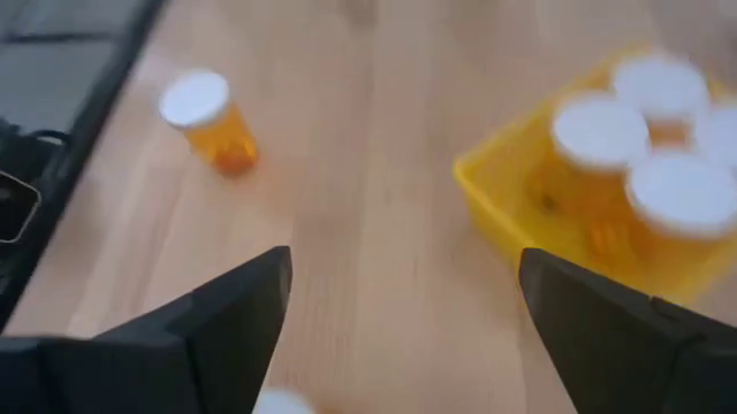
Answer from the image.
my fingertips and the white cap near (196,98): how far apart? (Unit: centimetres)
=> 19.5 centimetres
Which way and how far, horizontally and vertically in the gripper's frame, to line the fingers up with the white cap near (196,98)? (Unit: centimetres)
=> 11.9 centimetres to the left / 3.7 centimetres up
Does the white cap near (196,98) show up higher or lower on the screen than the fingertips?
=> higher
